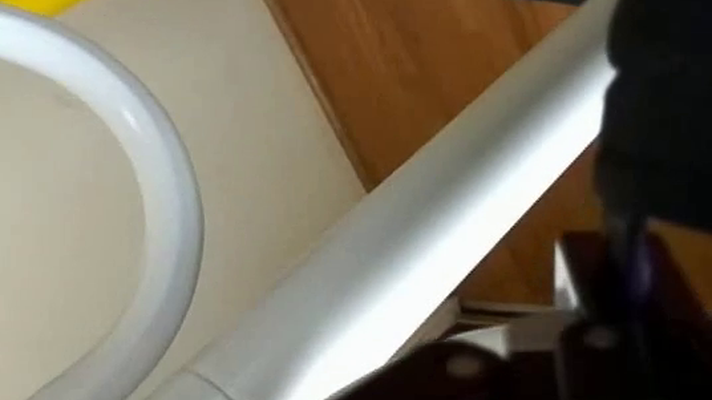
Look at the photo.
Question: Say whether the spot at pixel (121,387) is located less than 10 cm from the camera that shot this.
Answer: No.

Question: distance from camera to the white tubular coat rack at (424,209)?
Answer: Roughly 29.3 cm.

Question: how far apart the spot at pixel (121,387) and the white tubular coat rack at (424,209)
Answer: Roughly 9.9 cm.

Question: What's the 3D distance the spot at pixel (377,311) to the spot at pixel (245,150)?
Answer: Roughly 165.1 cm.

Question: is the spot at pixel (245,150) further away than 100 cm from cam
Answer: Yes.

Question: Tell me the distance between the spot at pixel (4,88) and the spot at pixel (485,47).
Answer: Roughly 77.8 cm.

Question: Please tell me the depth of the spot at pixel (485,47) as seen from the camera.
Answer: Roughly 163.4 cm.

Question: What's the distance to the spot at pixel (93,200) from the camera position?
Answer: Roughly 169.5 cm.

